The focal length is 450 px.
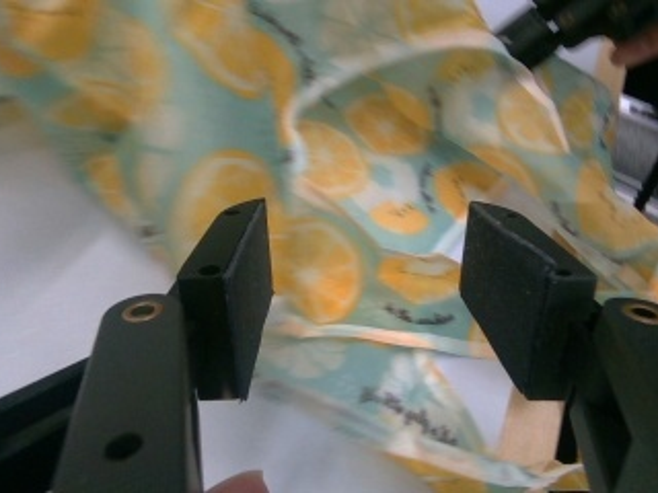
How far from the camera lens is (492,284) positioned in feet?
0.32

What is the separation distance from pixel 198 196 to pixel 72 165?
0.07 metres

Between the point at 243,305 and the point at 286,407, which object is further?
the point at 286,407

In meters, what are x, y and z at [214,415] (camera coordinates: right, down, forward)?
(-0.043, 0.064, 0.169)

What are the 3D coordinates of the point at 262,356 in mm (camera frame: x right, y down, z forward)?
(-27, 45, 182)

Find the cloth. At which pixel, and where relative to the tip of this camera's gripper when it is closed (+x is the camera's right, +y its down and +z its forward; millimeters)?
(354, 155), offset (6, -42, 121)

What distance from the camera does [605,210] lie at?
0.22m

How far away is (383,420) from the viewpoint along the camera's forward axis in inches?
6.83

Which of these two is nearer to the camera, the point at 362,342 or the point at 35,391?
the point at 35,391

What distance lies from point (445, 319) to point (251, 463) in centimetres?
10.4

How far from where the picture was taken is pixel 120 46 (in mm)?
182

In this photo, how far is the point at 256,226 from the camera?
0.336 ft

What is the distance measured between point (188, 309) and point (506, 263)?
63 millimetres

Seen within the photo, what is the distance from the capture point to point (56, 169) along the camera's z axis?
0.22m

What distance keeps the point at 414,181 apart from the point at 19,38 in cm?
17.6

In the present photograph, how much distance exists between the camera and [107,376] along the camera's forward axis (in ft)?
0.20

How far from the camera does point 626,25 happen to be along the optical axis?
7.78 inches
